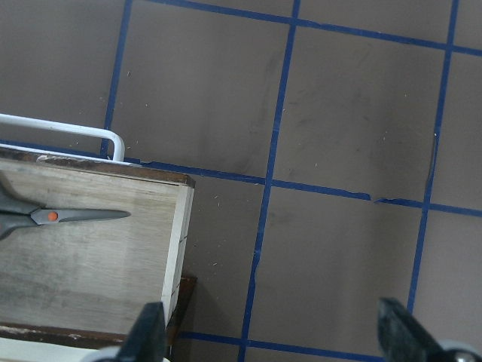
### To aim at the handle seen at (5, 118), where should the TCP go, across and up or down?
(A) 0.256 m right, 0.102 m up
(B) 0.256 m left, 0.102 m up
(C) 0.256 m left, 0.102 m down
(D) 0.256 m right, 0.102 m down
B

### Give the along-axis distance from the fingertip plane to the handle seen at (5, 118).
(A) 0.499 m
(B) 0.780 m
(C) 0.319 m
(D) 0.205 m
D

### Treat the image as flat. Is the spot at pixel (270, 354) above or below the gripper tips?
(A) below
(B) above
A

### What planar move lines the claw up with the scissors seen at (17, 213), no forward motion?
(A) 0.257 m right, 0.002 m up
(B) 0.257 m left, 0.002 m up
B

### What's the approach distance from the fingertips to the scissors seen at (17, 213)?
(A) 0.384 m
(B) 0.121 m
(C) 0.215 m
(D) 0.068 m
C

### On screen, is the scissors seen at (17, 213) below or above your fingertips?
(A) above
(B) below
A

